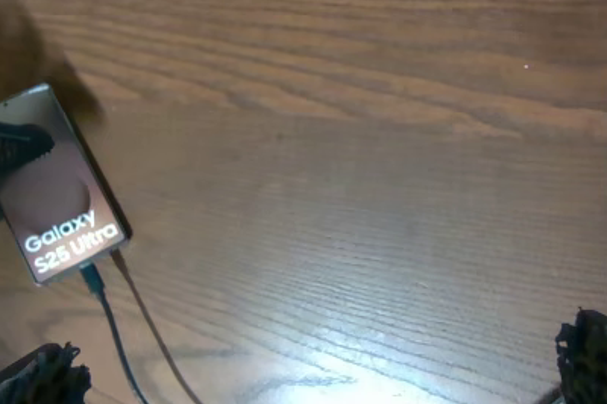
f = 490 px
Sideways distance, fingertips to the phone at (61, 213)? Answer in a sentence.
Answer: Lining my fingers up with the phone at (61, 213) takes a sideways move of 0.20 metres left.
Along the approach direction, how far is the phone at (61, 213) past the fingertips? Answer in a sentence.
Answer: Moving straight along its axis, the tool tip reaches the level of the phone at (61, 213) after 0.28 metres.
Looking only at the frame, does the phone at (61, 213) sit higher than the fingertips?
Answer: Yes.
